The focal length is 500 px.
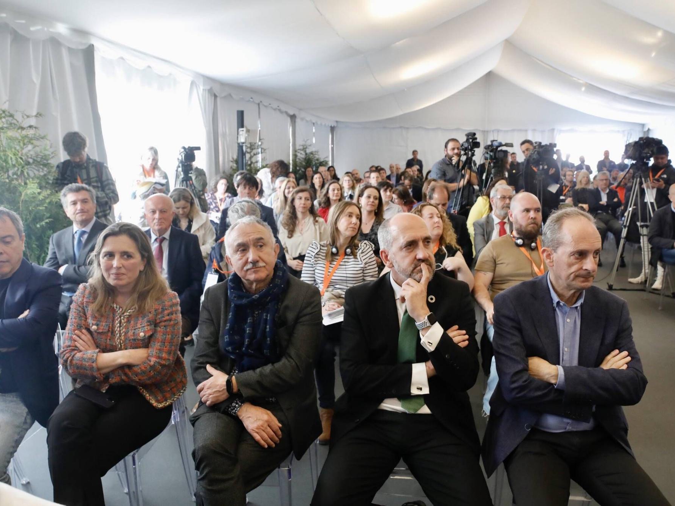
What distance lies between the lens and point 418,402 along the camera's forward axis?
185 centimetres

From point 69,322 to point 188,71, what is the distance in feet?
17.6

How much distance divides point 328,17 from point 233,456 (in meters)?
4.99

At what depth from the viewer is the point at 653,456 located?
2.52 meters

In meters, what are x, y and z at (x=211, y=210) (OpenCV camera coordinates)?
(-1.61, -0.55, 6.37)

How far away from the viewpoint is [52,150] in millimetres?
4405

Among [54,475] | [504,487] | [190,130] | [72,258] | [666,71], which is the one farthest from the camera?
[666,71]

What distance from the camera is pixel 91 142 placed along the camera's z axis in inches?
195

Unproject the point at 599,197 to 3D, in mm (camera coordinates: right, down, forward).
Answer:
(4058, -863, 7626)

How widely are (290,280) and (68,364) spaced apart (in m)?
0.92

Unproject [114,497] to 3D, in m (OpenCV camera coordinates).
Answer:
(-1.00, 1.09, 2.23)

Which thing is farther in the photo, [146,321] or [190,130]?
[190,130]

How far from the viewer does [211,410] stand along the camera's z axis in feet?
6.22

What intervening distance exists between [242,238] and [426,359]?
868 mm

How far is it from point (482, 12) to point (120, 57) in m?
6.30

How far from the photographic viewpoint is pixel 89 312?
2040 millimetres

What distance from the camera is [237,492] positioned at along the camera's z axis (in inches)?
65.3

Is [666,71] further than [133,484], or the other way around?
[666,71]

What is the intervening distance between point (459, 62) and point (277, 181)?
27.1 feet

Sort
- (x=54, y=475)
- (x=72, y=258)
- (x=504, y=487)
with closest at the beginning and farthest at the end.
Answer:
(x=54, y=475)
(x=504, y=487)
(x=72, y=258)

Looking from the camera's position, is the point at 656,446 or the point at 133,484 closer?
the point at 133,484

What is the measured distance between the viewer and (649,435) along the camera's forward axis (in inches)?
107

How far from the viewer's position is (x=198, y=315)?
10.9ft
